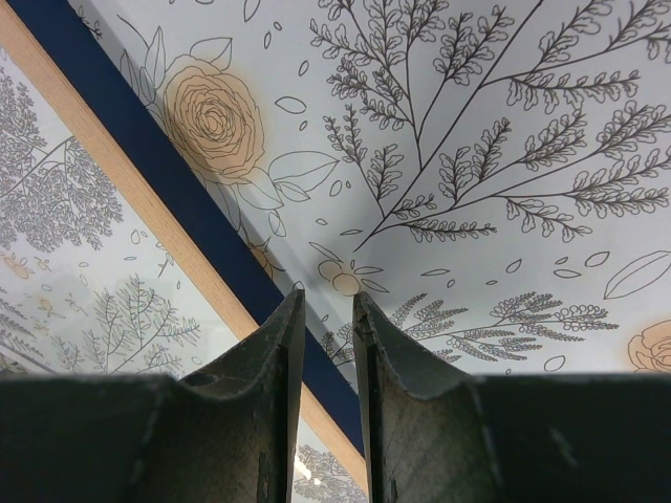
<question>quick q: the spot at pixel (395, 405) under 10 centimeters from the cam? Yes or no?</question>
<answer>Yes</answer>
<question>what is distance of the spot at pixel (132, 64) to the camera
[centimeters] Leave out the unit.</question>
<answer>13.4</answer>
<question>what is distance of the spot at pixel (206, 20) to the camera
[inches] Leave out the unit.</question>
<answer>4.6</answer>
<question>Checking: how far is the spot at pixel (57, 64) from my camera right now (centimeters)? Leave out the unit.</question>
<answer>13.2</answer>
